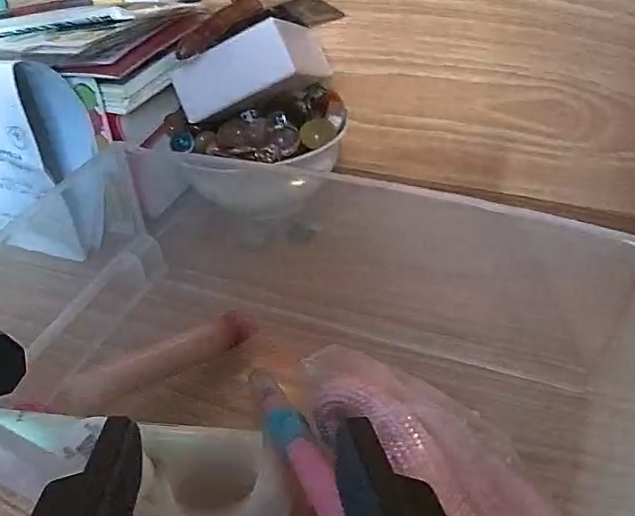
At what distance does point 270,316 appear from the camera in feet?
0.87

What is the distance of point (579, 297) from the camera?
20.8 centimetres

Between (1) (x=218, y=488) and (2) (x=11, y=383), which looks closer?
(2) (x=11, y=383)

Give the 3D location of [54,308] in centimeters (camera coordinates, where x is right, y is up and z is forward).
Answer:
(-12.3, -2.3, 23.7)

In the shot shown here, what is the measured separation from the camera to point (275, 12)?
280 mm

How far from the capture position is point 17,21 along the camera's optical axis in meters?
0.28

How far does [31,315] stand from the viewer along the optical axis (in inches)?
8.80

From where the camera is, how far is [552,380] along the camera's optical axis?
8.90 inches

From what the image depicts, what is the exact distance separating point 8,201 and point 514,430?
31.6cm

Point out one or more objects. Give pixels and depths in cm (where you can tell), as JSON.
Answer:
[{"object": "white tape roll", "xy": [208, 490], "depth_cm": 16.5}, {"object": "pink pen", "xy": [307, 464], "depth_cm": 14.8}, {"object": "blurred red-capped tube", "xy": [156, 365], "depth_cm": 22.2}, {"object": "pink mesh pouch", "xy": [421, 430]}]

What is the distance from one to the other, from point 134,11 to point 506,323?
9.43 inches

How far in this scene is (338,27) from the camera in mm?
324

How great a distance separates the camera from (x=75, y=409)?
0.20 meters

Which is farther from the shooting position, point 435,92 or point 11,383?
point 435,92

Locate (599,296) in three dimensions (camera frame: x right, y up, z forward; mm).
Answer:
(116, -13, 203)

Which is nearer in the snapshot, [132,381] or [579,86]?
[132,381]

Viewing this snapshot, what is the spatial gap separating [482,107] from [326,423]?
0.24 metres

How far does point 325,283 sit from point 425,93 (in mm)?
151
